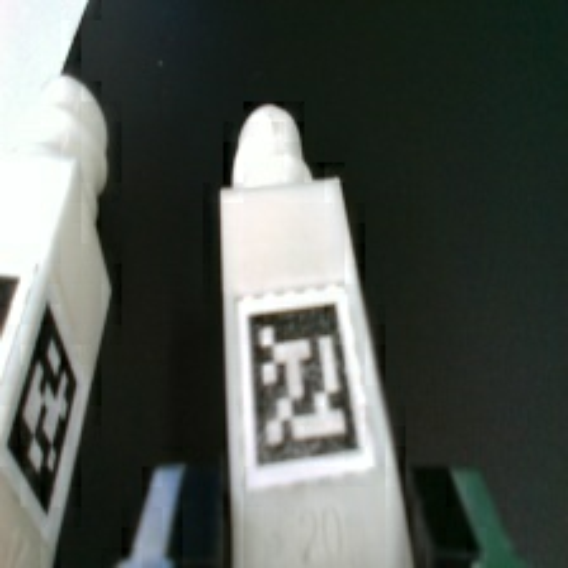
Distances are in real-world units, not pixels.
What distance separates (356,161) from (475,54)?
0.074 m

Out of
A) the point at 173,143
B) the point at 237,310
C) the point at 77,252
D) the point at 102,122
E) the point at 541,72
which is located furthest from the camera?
the point at 541,72

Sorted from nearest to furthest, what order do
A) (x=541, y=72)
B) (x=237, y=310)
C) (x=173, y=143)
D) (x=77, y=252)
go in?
(x=237, y=310)
(x=77, y=252)
(x=173, y=143)
(x=541, y=72)

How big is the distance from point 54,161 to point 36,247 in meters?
0.015

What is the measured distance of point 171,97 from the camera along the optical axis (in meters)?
0.157

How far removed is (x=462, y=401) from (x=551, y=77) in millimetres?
117

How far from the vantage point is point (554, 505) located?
105 millimetres

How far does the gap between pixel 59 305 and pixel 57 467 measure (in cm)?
2.1

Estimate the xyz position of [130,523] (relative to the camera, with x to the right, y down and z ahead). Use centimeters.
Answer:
(-3.8, 3.3, 9.7)

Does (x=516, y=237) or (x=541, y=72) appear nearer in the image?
(x=516, y=237)

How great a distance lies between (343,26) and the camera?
0.603 feet

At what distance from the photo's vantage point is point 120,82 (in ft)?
0.520

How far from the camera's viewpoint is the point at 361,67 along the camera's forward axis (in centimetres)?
17.3

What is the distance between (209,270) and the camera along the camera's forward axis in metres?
0.127

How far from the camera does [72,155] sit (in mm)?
108

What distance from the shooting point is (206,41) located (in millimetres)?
173

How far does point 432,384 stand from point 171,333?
0.077 metres

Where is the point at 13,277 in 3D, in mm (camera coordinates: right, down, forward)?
(-58, 0, 84)

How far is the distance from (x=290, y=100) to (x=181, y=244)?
58mm

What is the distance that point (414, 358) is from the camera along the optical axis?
12.0cm

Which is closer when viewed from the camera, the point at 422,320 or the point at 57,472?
the point at 57,472

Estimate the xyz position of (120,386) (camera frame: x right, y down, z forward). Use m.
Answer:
(-0.046, 0.017, 0.110)
